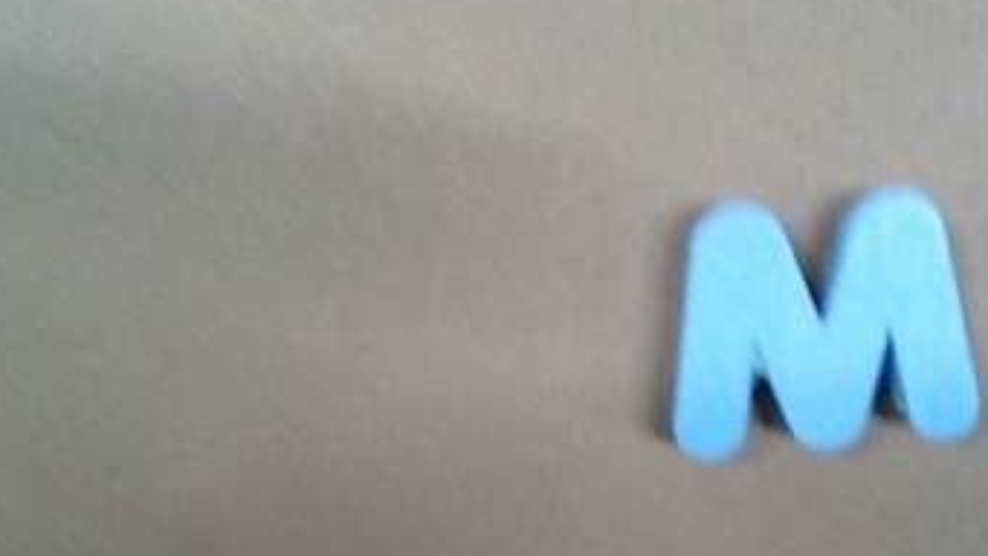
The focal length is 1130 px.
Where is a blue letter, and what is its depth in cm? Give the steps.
Location: (754, 322)
Edge pixels: (683, 333), (963, 311)
Size in pixels = √((963 - 683)² + (333 - 311)²) = 281 px
Physical size ≈ 3.4 cm
Distance from the camera = focal length · physical size / size in pixels = 1130 · 3.4 / 281 = 13.7 cm
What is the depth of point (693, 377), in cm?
14.0
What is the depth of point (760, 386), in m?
0.15
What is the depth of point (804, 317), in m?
0.14
